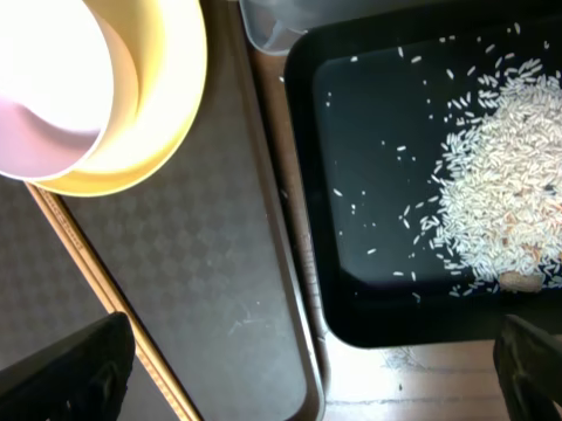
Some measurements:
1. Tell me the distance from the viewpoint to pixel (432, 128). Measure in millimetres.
233
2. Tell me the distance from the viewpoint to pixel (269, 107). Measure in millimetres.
252
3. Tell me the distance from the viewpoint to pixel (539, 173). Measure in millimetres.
218
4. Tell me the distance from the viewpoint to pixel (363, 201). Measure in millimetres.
252
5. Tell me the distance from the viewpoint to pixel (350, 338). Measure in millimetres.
234
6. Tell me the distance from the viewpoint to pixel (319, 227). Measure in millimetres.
253
